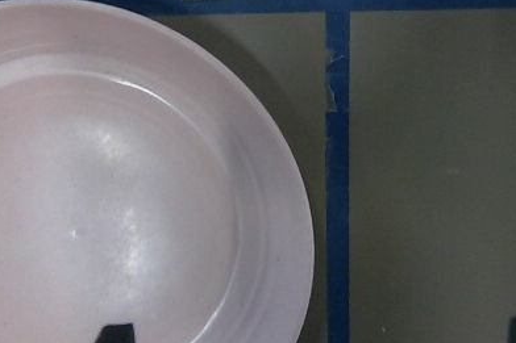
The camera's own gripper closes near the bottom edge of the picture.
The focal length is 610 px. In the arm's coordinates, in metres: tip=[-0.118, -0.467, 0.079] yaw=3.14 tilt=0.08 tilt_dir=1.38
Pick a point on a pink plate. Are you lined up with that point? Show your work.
Pink plate: pixel (63, 172)
Going straight down, the gripper lands at: (304, 216)
Gap right in the image ≈ -0.097 m
Gap up in the image ≈ 0.019 m
Image right, in the arm's axes = (cos(yaw), sin(yaw)) = (cos(3.14), sin(3.14)) = (-1.000, 0.002)
Image up, in the arm's axes = (-sin(yaw), cos(yaw)) = (-0.002, -1.000)
Move = gap right × image right + gap up × image up = -0.097 × (-1.000, 0.002) + 0.019 × (-0.002, -1.000) = (0.097, -0.019) m
Goal = tip + move = (-0.118, -0.467) + (0.097, -0.019) = (-0.021, -0.486) m
Distance to move = √(0.097² + (-0.019)²) = 0.099 m
Lined up (within 0.02 m)? 0.099 ≥ 0.02, so no
